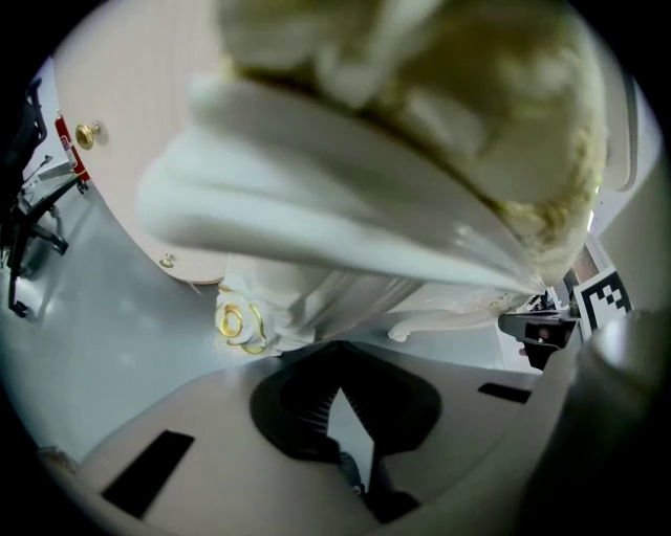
Does the spot at pixel (214, 354) lie beyond 20 inches of the camera? Write 1 for yes and 0 for no. 0
Compute the depth of the spot at pixel (214, 290) in camera coordinates. ~12.2 inches.
What depth would a depth sensor at the camera report for the spot at pixel (195, 288)? ~11.6 inches.
From this vantage point, how far off is the spot at pixel (198, 280)? ~11.8 inches.
Measure the spot at pixel (214, 354) to the spot at pixel (195, 288), straight line. ~6.3 inches.
How far is the spot at pixel (198, 280) from the spot at pixel (214, 290)? ~1.9 inches.
